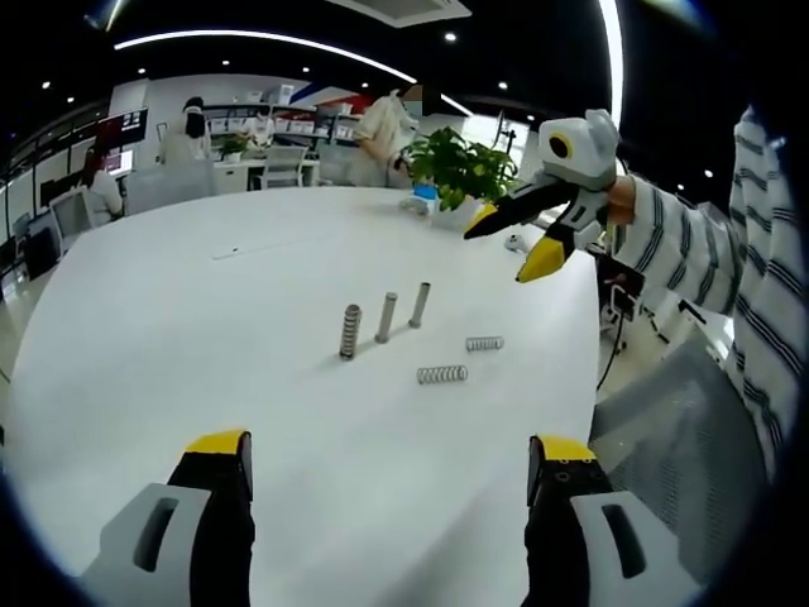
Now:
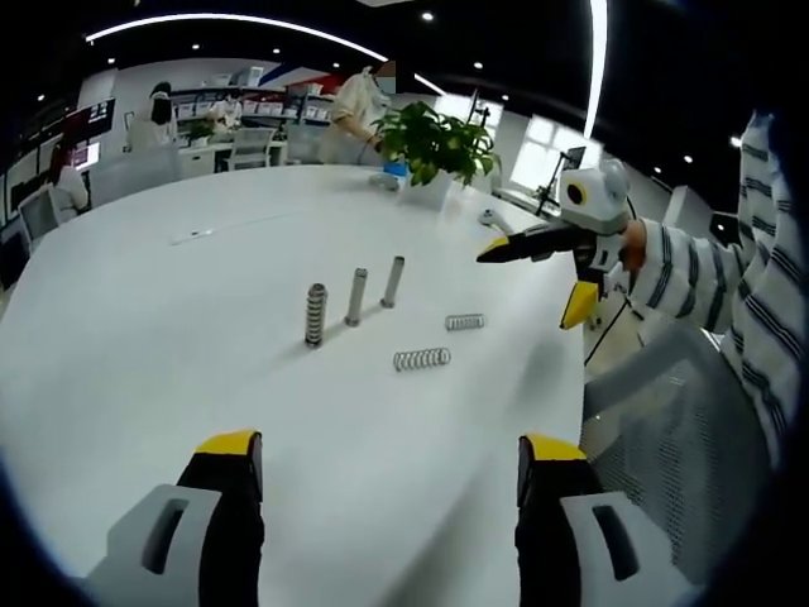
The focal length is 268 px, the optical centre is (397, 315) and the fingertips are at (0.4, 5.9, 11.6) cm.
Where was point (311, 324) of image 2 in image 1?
[346, 339]
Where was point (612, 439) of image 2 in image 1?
[619, 460]
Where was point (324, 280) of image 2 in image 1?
[358, 300]
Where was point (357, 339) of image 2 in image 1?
[385, 355]
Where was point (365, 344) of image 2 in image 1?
[392, 360]
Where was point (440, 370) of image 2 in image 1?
[458, 385]
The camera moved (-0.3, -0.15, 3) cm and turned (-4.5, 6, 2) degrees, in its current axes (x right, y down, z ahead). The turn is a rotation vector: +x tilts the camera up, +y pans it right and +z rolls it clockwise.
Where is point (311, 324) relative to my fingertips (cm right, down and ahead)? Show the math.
Match in image 1: (346, 339)
Lens distortion: small
Corrected for the turn = (346, 339) rotated by (4.5, -6, -2) degrees = (317, 321)
Disparity in x = 317 - 311 = 6 px, too small to triangulate
Estimated depth ~ 21.0 cm
Right of the camera ~ -7.0 cm
Down from the camera ~ 0.7 cm
From the fingertips = (right, down, depth) - fingertips = (-7.0, 0.7, 21.0) - (0.4, 5.9, 11.6) = (-7.4, -5.2, 9.4) cm
Between the fingers? no
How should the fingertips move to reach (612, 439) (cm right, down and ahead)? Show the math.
Match in image 1: (619, 460)
Lens distortion: too large to triangulate
Estimated depth ~ 19.5 cm
Right of the camera ~ 23.2 cm
Down from the camera ~ 13.4 cm
From the fingertips = (right, down, depth) - fingertips = (23.2, 13.4, 19.5) - (0.4, 5.9, 11.6) = (22.8, 7.5, 7.9) cm
Between the fingers? no
